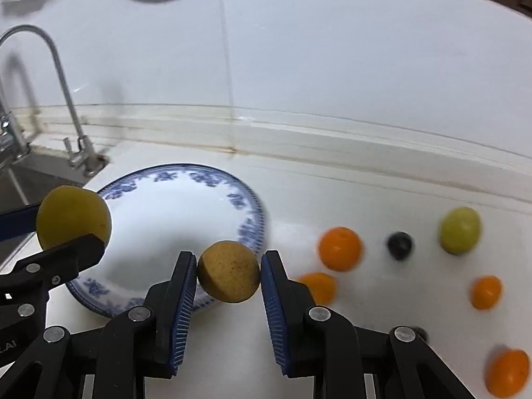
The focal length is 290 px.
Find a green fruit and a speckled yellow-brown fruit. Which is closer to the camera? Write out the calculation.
Green fruit: pixel (459, 230), depth ≈ 20.7 cm
Speckled yellow-brown fruit: pixel (229, 270), depth ≈ 11.1 cm
Depths: 11.1 < 20.7
Answer: speckled yellow-brown fruit
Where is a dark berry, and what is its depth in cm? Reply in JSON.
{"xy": [399, 245], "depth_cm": 22.3}
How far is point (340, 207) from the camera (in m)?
0.300
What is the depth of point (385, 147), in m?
0.318
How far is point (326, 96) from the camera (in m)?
0.327
